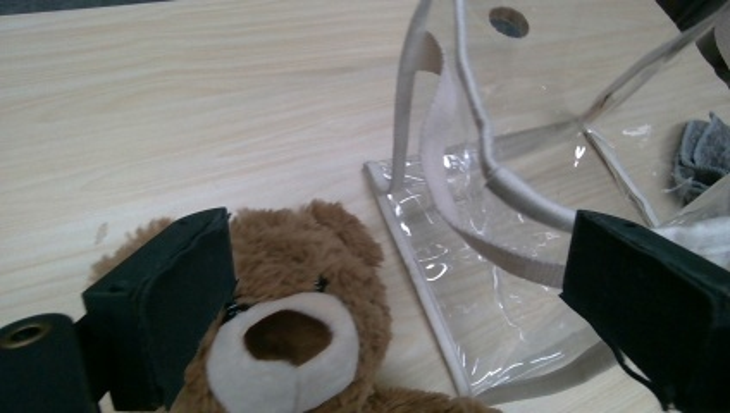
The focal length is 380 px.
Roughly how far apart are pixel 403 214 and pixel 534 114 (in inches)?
7.42

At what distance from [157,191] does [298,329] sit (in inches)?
7.62

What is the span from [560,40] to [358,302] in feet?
1.383

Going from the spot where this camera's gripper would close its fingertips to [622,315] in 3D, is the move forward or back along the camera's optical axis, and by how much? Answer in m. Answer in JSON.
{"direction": "back", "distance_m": 0.038}

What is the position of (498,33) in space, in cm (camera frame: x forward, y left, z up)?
(42.3, -15.2, 19.7)

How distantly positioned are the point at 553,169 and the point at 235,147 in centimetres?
29.5

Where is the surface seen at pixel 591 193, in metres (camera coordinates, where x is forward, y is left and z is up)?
(0.358, -0.218, 0.013)

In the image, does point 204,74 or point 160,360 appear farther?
point 204,74

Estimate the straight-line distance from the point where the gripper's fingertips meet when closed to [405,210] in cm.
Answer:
20.3

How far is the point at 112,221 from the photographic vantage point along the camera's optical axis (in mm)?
269

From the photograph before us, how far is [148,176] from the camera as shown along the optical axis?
28.7cm

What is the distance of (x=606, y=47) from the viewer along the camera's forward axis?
44.8cm

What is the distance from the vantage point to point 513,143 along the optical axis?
0.364 m

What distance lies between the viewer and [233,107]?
323 mm

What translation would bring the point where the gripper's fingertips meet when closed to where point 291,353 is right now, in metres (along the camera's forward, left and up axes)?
(0.035, 0.039, -0.051)

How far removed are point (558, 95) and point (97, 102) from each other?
0.440 m

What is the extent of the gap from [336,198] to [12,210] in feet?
0.750

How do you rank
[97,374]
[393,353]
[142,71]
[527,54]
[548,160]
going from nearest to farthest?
1. [97,374]
2. [393,353]
3. [142,71]
4. [548,160]
5. [527,54]

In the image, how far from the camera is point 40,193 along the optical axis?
0.877ft

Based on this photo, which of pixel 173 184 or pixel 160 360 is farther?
pixel 173 184

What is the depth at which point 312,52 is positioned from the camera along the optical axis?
0.363 meters

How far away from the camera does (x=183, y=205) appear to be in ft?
0.928

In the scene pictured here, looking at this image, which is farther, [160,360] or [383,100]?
[383,100]

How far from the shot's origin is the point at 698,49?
18.93 inches

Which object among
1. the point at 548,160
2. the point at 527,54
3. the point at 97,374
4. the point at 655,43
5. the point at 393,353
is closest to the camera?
the point at 97,374

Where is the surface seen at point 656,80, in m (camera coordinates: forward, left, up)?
(0.440, -0.347, 0.151)

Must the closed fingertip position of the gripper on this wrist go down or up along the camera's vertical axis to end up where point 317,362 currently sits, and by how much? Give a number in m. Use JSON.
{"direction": "down", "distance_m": 0.055}
